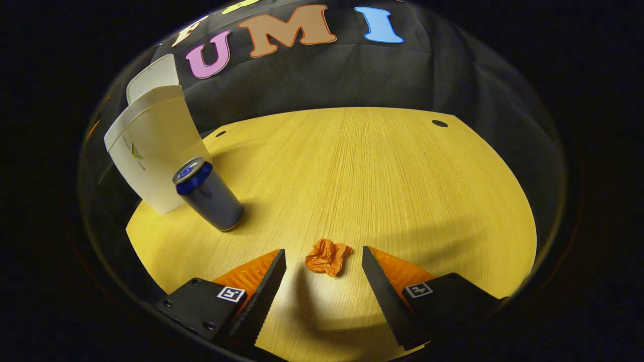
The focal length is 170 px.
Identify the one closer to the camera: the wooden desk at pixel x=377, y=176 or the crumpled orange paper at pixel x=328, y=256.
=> the crumpled orange paper
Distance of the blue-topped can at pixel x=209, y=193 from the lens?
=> about 0.168 m
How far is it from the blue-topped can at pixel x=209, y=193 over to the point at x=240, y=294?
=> about 0.148 m
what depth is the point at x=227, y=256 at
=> about 0.188 m
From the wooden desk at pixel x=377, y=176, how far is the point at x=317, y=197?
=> about 0.104 m
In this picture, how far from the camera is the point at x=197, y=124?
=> about 0.636 m
